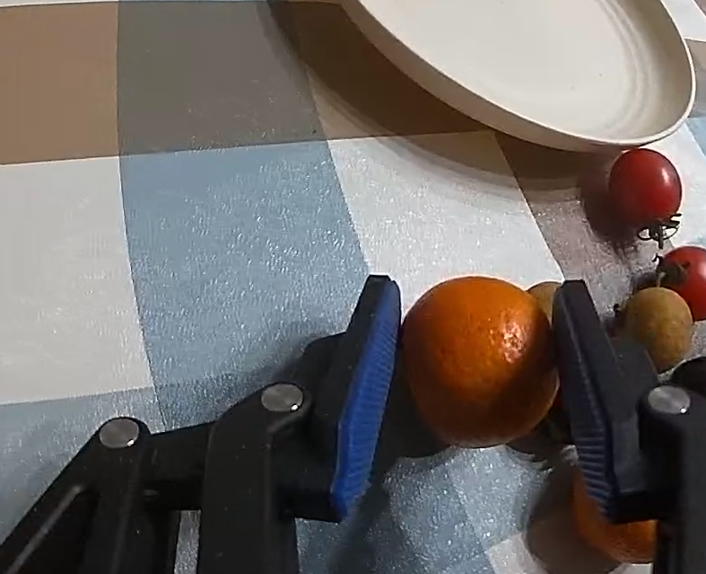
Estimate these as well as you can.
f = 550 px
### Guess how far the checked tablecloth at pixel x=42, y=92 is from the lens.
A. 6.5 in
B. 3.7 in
A.

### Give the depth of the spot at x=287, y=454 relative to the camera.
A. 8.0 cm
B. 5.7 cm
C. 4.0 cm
A.

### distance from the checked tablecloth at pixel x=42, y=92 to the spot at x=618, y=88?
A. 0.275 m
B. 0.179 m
A.

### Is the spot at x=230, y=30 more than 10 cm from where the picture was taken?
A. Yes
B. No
A.

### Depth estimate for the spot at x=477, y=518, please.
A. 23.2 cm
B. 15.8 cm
B.

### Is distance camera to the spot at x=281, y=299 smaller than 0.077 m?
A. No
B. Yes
A.

